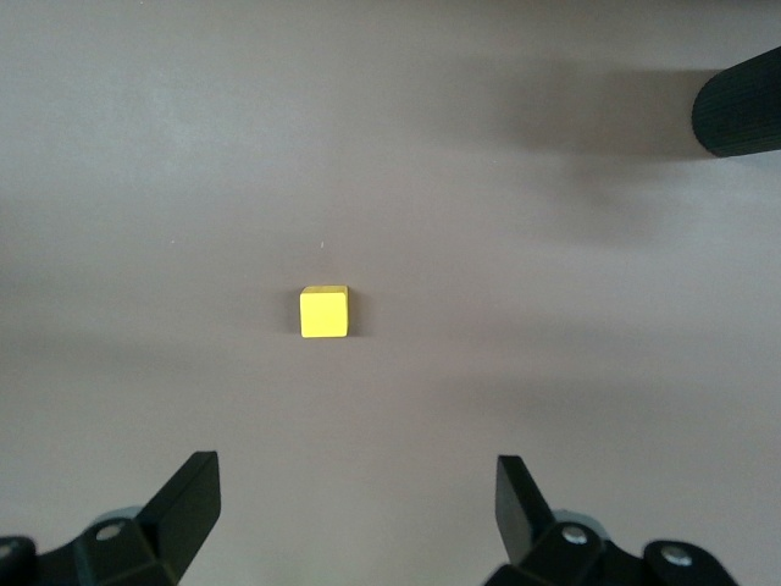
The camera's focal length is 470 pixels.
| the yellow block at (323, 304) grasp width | 0.050 m |
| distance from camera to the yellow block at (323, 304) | 0.513 m |
